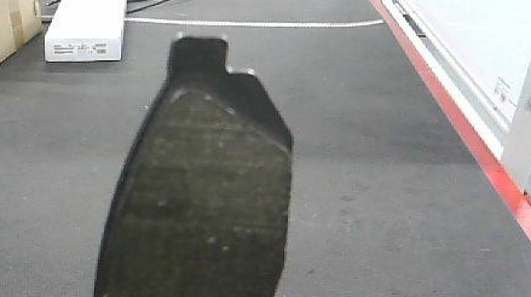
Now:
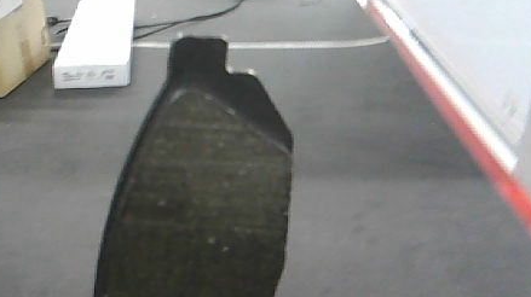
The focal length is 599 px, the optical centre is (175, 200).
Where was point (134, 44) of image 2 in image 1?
[127, 18]
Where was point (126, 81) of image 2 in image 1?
[118, 55]
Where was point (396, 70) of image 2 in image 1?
[389, 53]
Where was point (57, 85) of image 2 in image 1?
[48, 57]
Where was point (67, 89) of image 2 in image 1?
[58, 62]
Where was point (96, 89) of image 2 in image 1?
[87, 63]
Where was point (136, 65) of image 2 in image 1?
[128, 40]
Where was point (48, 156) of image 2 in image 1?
[37, 129]
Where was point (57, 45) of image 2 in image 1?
[49, 17]
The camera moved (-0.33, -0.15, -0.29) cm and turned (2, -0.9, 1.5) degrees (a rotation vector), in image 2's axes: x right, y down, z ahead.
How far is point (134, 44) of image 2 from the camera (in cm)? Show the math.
Match in image 1: (127, 18)
Lens distortion: small
With the camera's turn undone = (127, 18) rotated by (-2, 0.9, -1.5) degrees = (132, 42)
Disparity in x = 132 - 134 = -2 px, too small to triangulate
Estimated depth ≈ 136.9 cm
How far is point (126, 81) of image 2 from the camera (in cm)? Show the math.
Match in image 1: (118, 55)
Lens distortion: small
With the camera's turn undone = (118, 55) rotated by (-2, 0.9, -1.5) degrees = (124, 79)
Disparity in x = 124 - 126 = -2 px, too small to triangulate
Estimated depth ≈ 111.8 cm
